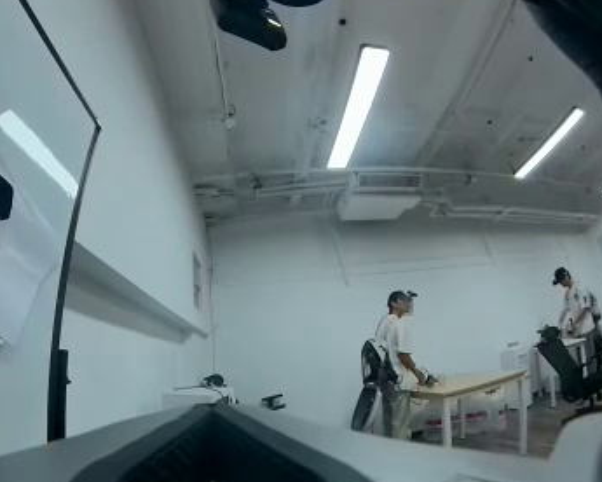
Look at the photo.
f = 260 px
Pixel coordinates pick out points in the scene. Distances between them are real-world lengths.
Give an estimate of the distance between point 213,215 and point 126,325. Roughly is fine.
Around 2.3 m.
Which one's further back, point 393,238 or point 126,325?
Point 393,238.
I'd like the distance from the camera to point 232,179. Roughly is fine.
Around 2.8 m.
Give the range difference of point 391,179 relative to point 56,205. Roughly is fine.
Around 2.9 m.
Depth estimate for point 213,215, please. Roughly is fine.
Around 3.3 m.
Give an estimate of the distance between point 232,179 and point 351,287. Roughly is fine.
Around 1.9 m.
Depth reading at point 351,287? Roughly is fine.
Around 3.3 m.
